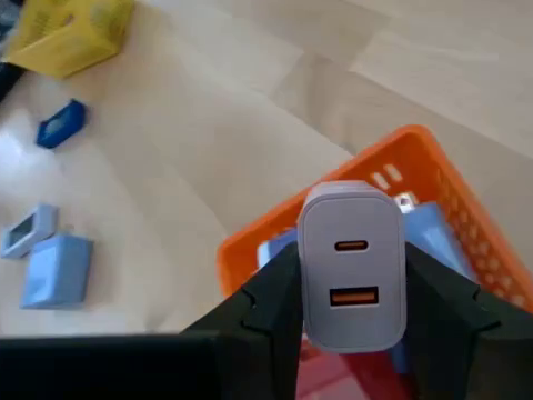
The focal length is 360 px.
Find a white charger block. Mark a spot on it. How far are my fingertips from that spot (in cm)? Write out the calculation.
Where the fingertips would meet: at (354, 259), depth ~ 10.9 cm
White charger block: at (36, 228), depth ~ 35.0 cm
Ahead = object depth - fingertip depth = 35.0 - 10.9 = 24.1 cm
Right of the fingertips ~ -28.9 cm
Down from the fingertips ~ 1.1 cm
Total distance = sqrt(ahead**2 + right**2 + down**2) = sqrt(24.1**2 + (-28.9)**2 + 1.1**2) = 37.6 cm
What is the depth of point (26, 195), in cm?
42.0
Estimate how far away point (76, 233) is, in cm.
34.2
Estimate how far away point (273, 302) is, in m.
0.068
